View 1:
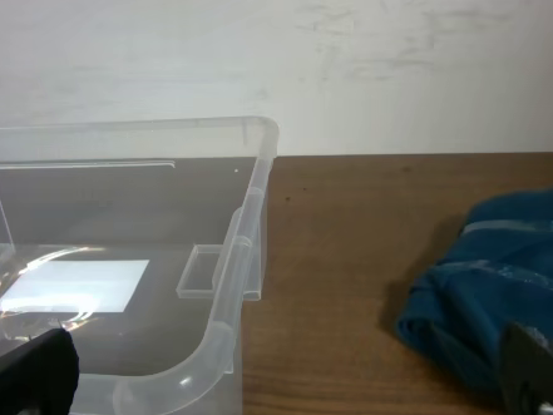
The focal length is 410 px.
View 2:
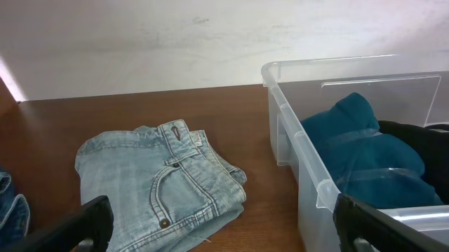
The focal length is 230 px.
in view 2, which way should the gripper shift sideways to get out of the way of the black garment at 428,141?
left
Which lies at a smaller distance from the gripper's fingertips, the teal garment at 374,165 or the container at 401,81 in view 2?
the teal garment
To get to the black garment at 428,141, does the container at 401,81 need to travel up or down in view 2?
down
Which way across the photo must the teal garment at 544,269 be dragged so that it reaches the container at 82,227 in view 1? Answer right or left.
left
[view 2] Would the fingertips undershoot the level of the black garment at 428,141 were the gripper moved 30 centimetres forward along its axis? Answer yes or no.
no
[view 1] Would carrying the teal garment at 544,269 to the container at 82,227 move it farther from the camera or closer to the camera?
farther
